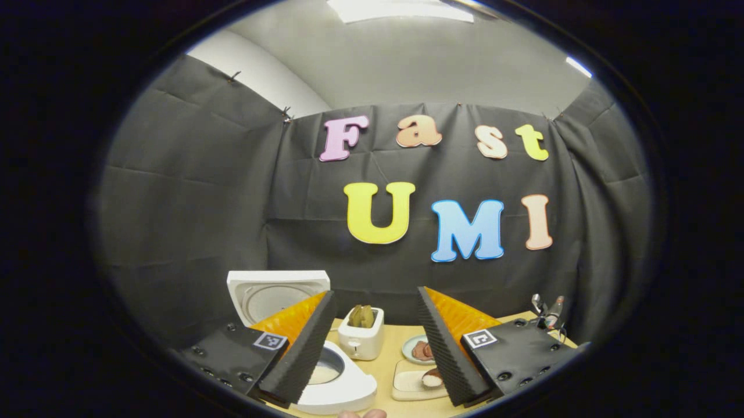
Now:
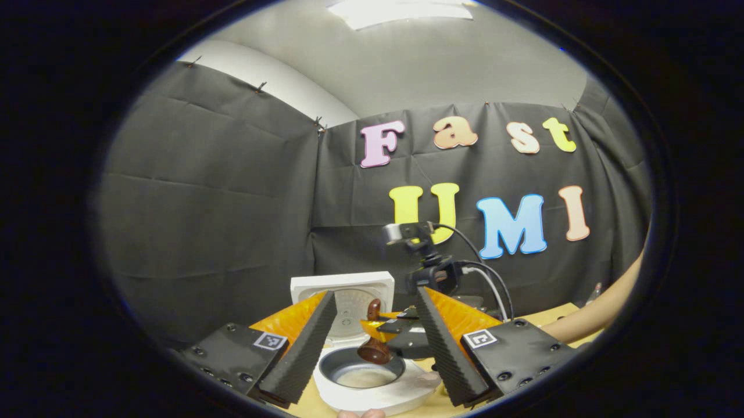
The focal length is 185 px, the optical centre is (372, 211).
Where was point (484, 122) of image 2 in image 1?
[452, 123]
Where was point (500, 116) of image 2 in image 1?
[470, 118]
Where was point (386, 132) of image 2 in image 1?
[349, 126]
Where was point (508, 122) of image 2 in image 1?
[478, 125]
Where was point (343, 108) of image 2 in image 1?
[316, 100]
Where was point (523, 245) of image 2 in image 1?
[478, 250]
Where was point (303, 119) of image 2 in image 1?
[270, 109]
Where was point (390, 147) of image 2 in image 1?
[351, 142]
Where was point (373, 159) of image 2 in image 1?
[332, 153]
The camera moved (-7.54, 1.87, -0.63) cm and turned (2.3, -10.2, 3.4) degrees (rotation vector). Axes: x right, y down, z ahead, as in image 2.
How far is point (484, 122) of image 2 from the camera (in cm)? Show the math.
In image 1: (452, 123)
Lens distortion: too large to triangulate
Depth by eye ≈ 82.4 cm
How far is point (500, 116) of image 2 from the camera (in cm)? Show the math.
In image 1: (470, 118)
Lens distortion: too large to triangulate
Depth by eye ≈ 77.4 cm
